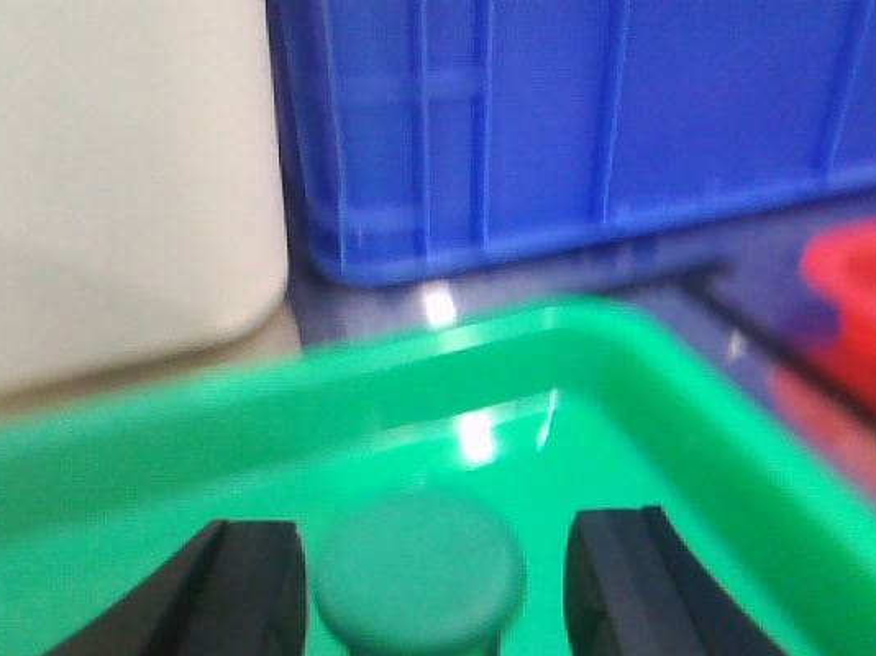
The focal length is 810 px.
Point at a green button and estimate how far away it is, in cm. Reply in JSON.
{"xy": [422, 578], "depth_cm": 14.3}
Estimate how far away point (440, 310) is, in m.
0.37
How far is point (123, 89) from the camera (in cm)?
27.5
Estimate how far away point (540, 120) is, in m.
0.37
